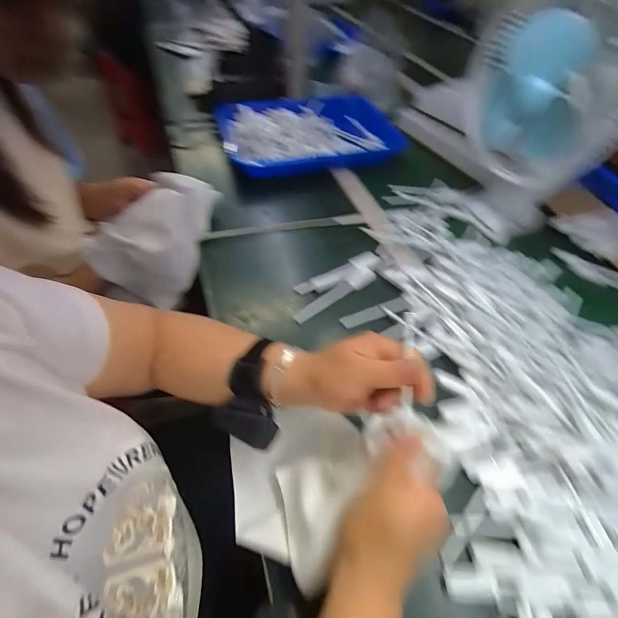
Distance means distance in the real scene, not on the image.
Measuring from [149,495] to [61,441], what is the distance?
92 mm

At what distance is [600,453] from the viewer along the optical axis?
0.314m

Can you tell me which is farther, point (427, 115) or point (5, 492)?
point (427, 115)

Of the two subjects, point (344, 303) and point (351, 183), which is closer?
point (344, 303)

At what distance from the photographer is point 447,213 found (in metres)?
0.589

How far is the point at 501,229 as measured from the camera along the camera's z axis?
1.959 ft

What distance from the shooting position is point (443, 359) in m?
0.410

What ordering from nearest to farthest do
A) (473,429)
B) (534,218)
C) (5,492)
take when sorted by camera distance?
1. (5,492)
2. (473,429)
3. (534,218)

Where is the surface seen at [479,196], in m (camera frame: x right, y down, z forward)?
(0.318, -0.210, 0.605)

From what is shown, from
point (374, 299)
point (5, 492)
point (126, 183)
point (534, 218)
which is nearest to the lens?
point (5, 492)

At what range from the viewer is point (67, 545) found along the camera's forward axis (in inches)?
8.41

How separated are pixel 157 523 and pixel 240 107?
832mm

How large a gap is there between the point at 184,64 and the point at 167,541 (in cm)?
141.5

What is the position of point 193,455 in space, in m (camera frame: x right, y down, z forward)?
(-0.173, 0.221, 0.488)

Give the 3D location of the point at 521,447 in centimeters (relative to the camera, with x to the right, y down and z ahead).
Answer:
(21.8, 14.2, 33.2)

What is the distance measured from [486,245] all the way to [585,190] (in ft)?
0.652

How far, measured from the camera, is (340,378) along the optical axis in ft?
0.901

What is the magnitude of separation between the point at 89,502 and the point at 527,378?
42.8 cm

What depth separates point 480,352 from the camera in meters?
0.398

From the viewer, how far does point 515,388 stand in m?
0.364

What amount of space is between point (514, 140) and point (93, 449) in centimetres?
63.1

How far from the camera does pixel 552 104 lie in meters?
0.423
